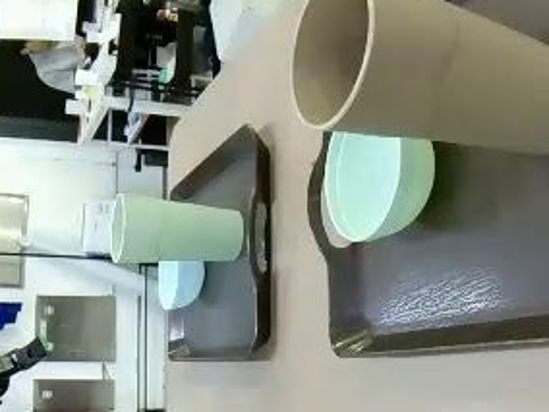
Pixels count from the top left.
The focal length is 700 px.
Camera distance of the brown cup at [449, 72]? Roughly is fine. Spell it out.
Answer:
three hundred thirty-six millimetres
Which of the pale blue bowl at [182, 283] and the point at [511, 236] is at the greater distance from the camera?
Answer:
the pale blue bowl at [182, 283]
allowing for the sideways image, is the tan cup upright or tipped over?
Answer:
It's upright, with its open rim facing up.
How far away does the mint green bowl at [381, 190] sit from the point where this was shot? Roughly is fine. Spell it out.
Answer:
five hundred thirteen millimetres
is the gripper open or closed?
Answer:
Can't tell, the wrist gripper's jaws aren't clearly visible in this shot.
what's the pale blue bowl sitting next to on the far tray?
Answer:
the light green cup
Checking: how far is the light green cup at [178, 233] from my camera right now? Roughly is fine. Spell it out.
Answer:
eight hundred forty-two millimetres
